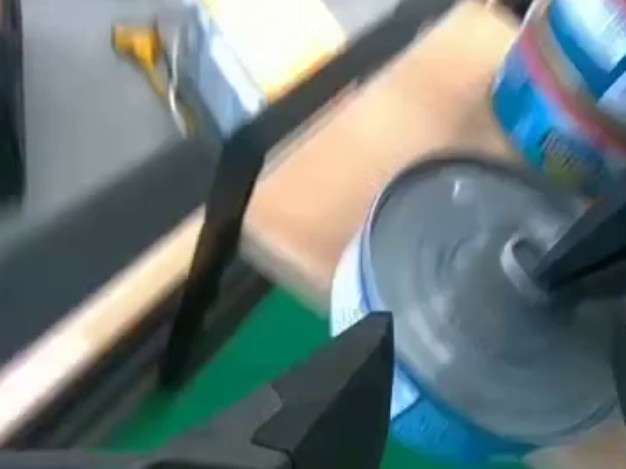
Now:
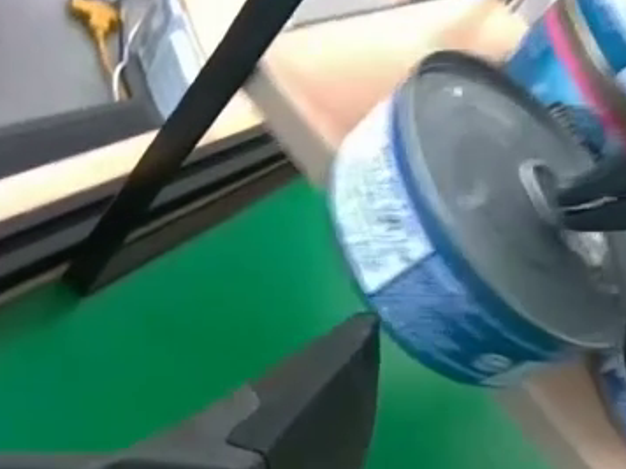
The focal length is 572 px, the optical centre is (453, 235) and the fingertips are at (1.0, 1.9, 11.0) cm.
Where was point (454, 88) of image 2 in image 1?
[419, 197]
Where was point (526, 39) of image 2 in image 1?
[507, 66]
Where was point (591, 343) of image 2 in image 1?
[587, 413]
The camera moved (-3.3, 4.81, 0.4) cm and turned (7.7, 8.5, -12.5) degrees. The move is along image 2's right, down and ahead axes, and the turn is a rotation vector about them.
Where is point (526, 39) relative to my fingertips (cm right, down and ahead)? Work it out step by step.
Match in image 1: (507, 66)
Lens distortion: small
With the camera's turn undone = (507, 66) rotated by (-7.7, -8.5, 12.5) degrees = (448, 153)
Disparity in y = 153 - 39 = 114 px
Pixels from centre = 153 - 235 = -82 px
Depth = (focal length * move down - pixels from centre * move ahead) / disparity = (572 * 4.81 - (-82) * 0.4) / 114 = (2751.32 - (-32.8)) / 114 = 2784.12 / 114 = 24.4 cm
Right of the camera = (x - centre x) * depth / focal length = (526 - 453) * 24.4 / 572 = 3.1 cm
Down from the camera = (y - centre y) * depth / focal length = (39 - 235) * 24.4 / 572 = -8.4 cm
Offset = (right, down, depth) - fingertips = (3.1, -8.4, 24.4) - (1.0, 1.9, 11.0) = (2.1, -10.3, 13.4) cm
Between the fingers? no
